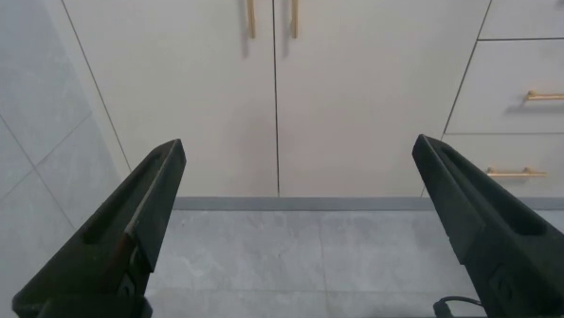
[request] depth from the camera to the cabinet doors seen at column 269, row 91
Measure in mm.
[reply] 719 mm.
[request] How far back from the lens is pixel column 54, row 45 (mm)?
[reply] 617 mm.
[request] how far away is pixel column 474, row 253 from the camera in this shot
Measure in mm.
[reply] 87 mm.
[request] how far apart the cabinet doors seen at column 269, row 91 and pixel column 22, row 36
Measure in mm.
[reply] 478 mm.
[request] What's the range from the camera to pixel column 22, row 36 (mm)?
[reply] 541 mm.
